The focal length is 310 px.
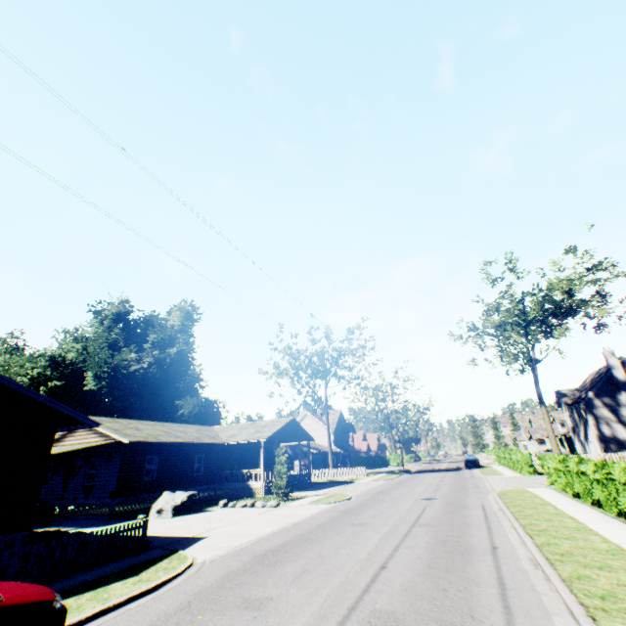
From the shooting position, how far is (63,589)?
309 inches

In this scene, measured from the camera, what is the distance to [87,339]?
4872 centimetres

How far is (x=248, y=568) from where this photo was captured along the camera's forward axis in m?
8.66

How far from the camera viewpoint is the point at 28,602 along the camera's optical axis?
4801 millimetres

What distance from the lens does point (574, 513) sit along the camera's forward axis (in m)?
12.2

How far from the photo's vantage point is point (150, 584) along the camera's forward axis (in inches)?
305

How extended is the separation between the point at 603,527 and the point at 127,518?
2313cm

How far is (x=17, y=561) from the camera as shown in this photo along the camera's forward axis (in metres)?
8.03

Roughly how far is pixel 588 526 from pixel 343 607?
9.33 meters

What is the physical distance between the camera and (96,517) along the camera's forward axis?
20.2 m

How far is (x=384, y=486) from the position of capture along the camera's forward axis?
1067 inches

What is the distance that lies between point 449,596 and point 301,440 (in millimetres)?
30582

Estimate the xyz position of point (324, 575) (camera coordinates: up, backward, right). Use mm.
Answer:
(-6536, -7789, 280)

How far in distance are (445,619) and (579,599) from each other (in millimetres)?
2475

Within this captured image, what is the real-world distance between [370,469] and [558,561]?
5424cm

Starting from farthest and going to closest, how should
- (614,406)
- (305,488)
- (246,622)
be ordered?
(614,406) > (305,488) > (246,622)

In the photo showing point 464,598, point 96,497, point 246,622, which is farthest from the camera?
point 96,497

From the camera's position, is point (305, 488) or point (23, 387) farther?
point (305, 488)

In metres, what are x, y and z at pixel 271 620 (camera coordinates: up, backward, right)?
(-5.71, -5.81, -0.77)

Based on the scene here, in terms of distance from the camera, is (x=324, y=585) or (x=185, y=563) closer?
(x=324, y=585)

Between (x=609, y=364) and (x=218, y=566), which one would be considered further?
(x=609, y=364)

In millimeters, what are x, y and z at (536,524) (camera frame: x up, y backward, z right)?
(-7326, -10828, 7732)

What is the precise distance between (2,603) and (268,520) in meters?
12.1
